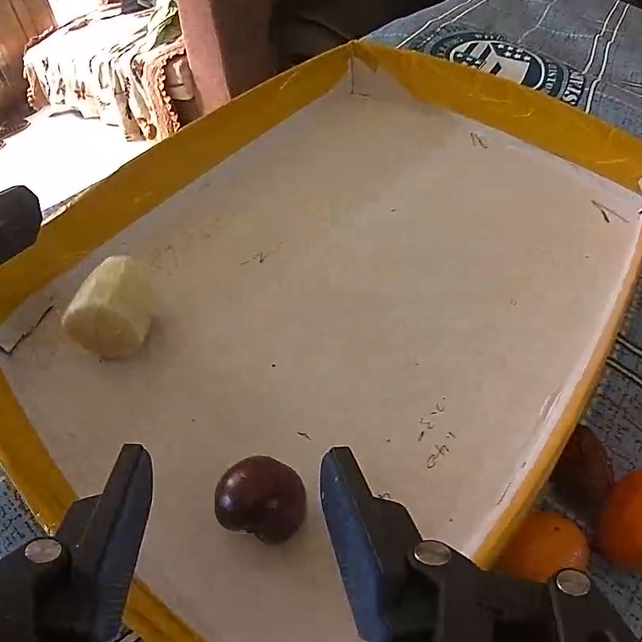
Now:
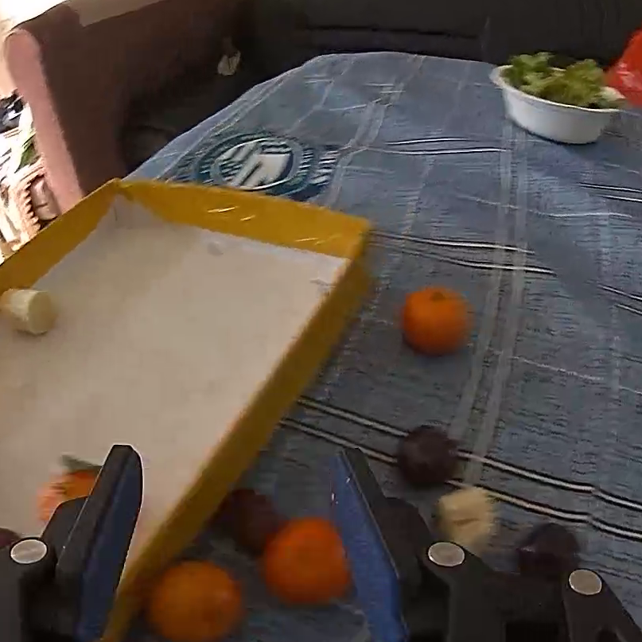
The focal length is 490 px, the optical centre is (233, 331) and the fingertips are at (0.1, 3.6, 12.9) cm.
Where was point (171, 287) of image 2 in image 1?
[438, 170]
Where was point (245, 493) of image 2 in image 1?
[584, 434]
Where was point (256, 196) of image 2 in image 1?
[533, 92]
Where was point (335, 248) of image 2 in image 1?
[618, 173]
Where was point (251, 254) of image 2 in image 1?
[523, 156]
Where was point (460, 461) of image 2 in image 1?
out of view
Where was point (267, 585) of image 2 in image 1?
[609, 545]
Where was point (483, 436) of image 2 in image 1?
out of view
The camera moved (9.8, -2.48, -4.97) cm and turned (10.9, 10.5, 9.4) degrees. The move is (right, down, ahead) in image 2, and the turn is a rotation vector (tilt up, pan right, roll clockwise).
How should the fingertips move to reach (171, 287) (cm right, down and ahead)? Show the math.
In image 1: (438, 170)
Lens distortion: too large to triangulate
Depth ≈ 33.2 cm
Right of the camera = (x - centre x) × depth / focal length = (171 - 233) × 33.2 / 490 = -4.2 cm
Down from the camera = (y - centre y) × depth / focal length = (287 - 331) × 33.2 / 490 = -3.0 cm
Offset = (right, down, depth) - fingertips = (-4.2, -3.0, 33.2) - (0.1, 3.6, 12.9) = (-4.3, -6.6, 20.3) cm
Would the fingertips close on that exact spot? no
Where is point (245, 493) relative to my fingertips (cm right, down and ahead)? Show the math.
In image 1: (584, 434)
Lens distortion: too large to triangulate
Depth ≈ 20.2 cm
Right of the camera ≈ 0.5 cm
Down from the camera ≈ 7.0 cm
Offset = (right, down, depth) - fingertips = (0.5, 7.0, 20.2) - (0.1, 3.6, 12.9) = (0.4, 3.4, 7.3) cm
Would the fingertips close on that exact spot? no
